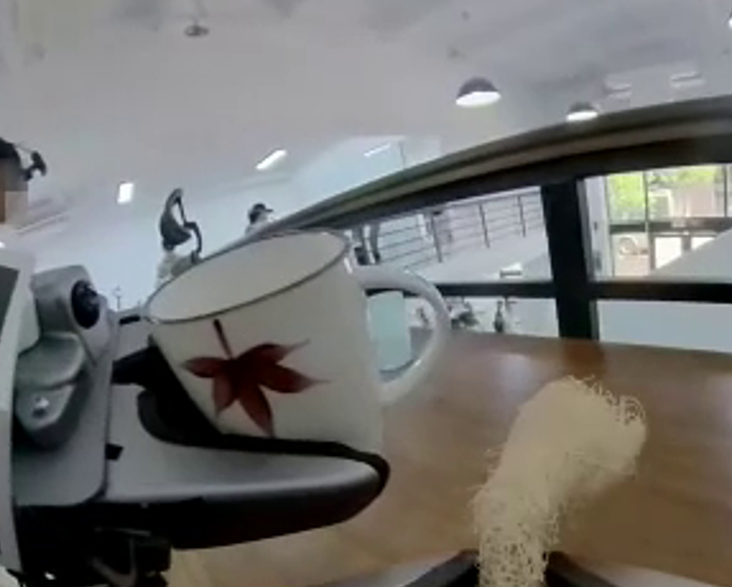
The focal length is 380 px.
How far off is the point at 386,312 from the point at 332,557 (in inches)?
14.07

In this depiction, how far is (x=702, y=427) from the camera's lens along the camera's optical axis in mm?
216

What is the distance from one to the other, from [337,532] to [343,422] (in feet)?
0.654

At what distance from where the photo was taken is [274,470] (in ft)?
0.390

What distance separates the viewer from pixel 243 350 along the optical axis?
12.4 centimetres

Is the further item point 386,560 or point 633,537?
point 386,560

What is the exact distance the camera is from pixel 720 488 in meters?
0.157

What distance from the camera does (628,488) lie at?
19.8 cm

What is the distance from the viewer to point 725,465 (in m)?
0.170

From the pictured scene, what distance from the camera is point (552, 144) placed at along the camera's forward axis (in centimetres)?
47.4

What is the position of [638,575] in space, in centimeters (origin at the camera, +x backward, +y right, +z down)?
(-6.2, 6.2, 6.9)

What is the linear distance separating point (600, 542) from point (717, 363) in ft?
0.888

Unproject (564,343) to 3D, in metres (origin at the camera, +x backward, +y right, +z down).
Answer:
(-0.468, 0.262, 0.063)

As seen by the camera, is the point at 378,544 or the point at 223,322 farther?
the point at 378,544

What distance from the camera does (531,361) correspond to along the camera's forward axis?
17.66 inches

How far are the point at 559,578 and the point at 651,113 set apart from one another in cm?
49.8

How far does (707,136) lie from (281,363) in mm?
478

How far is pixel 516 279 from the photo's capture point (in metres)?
0.626

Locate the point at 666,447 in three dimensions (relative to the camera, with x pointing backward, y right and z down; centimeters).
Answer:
(-21.5, 22.2, 11.5)

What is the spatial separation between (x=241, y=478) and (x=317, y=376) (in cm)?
3.9

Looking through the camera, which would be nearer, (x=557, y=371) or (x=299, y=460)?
(x=299, y=460)

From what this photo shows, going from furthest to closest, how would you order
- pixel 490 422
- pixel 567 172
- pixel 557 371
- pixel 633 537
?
pixel 567 172 > pixel 557 371 > pixel 490 422 > pixel 633 537

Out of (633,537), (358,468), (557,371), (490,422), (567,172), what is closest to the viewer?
(358,468)
